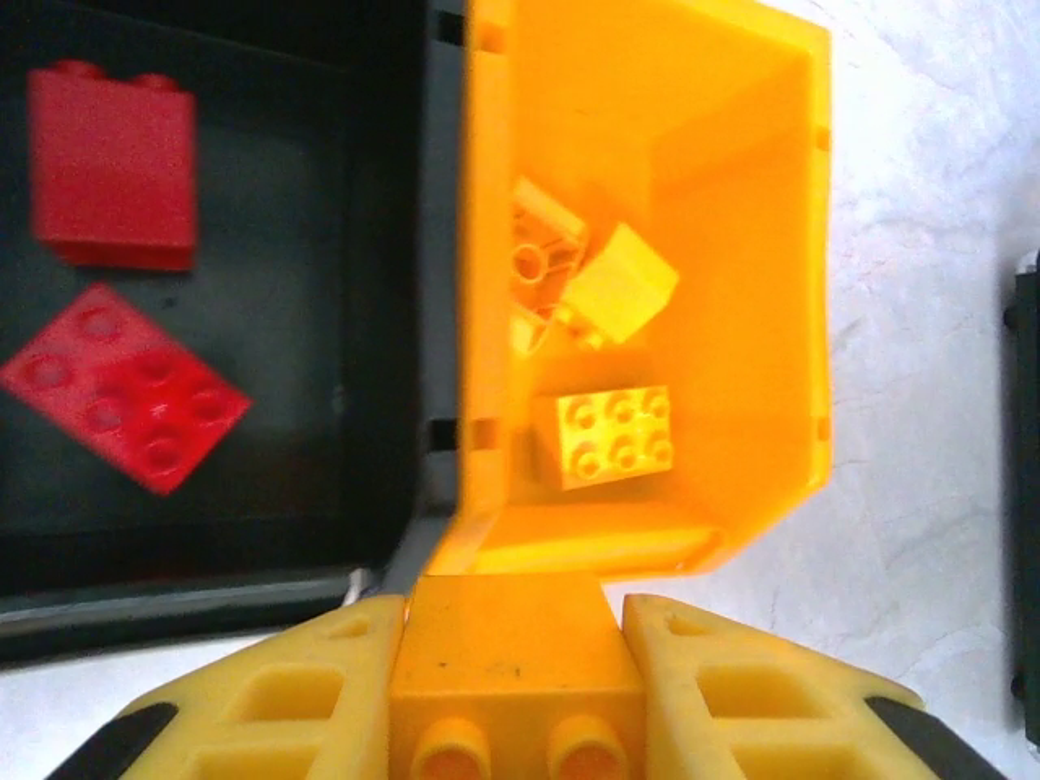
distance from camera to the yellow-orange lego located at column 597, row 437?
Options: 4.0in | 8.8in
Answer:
8.8in
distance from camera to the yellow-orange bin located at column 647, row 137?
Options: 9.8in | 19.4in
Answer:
9.8in
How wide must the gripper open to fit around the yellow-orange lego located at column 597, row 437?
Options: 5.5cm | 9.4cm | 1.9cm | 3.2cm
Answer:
3.2cm
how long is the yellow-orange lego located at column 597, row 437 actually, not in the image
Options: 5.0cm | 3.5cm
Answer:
5.0cm
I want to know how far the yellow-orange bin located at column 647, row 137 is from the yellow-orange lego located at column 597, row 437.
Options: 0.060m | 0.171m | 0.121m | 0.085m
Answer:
0.121m
